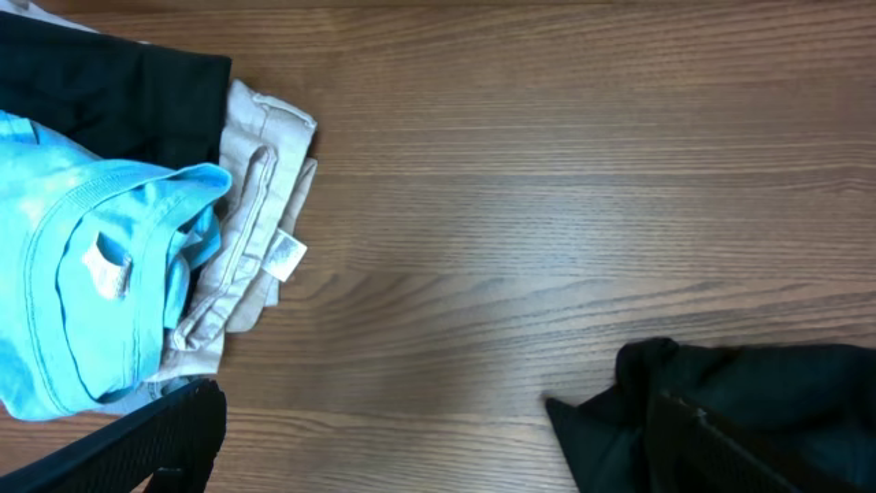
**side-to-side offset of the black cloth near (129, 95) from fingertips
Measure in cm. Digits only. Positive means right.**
-22.7

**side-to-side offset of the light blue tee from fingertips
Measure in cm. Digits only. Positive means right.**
-23.4

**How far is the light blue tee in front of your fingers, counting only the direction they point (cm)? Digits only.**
16.0

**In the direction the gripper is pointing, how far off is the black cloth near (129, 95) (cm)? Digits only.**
26.6

